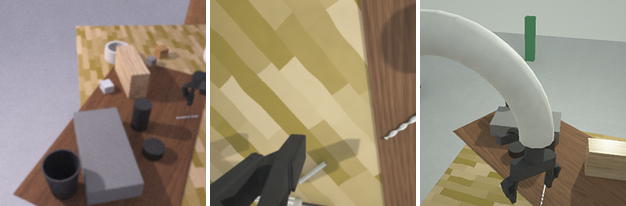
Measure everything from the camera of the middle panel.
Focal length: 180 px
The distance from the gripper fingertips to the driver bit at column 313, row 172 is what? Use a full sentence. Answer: Distance from the claw tips to the driver bit at column 313, row 172 is estimated at 103 millimeters.
